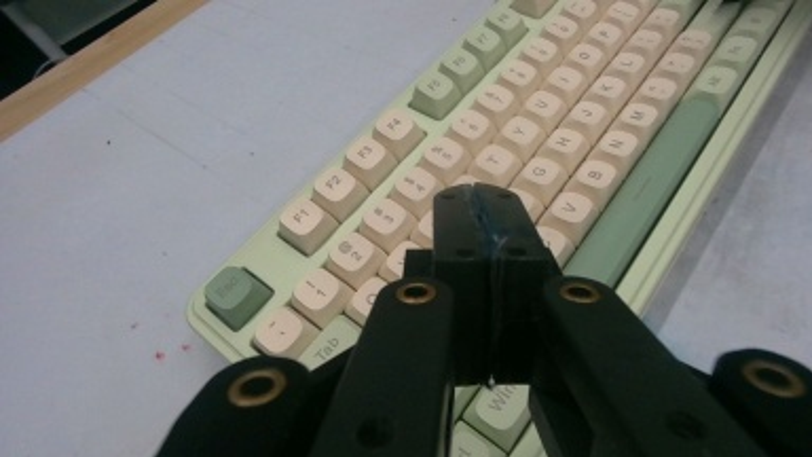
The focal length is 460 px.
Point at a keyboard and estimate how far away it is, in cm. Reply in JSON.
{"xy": [586, 106], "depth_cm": 19.8}
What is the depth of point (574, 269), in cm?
16.2
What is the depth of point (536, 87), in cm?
20.9
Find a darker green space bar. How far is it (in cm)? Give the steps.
Position in the image: (607, 248)
Opposite edges: (626, 178), (665, 205)
Size in pixels = √((665 − 626)² + (205 − 178)²) = 47 px
True size ≈ 1.8 cm
Depth = focal length × true size ÷ size in pixels = 460 × 1.8 ÷ 47 = 17.6 cm
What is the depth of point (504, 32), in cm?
22.4
